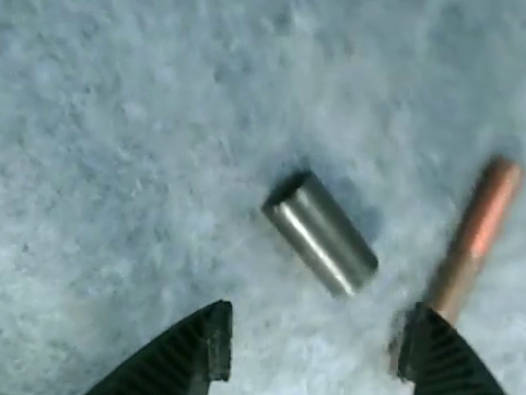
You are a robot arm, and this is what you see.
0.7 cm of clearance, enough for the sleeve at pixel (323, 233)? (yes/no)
No.
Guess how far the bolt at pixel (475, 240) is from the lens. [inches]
Roughly 5.5 in.
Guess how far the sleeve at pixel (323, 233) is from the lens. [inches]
Its depth is about 5.3 in.
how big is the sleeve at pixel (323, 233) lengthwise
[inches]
Maybe 1.5 in.
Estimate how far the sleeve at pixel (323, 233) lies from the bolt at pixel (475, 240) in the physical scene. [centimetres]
Just about 4.4 cm.
